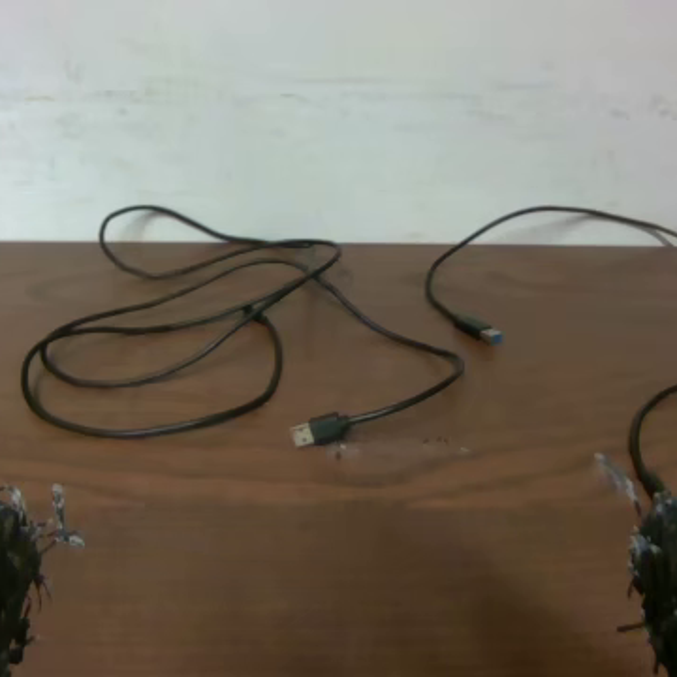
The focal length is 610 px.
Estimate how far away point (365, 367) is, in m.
0.43
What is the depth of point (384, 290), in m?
0.53
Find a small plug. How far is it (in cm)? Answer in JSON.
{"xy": [322, 431], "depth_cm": 35.5}
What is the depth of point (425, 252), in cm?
59.7
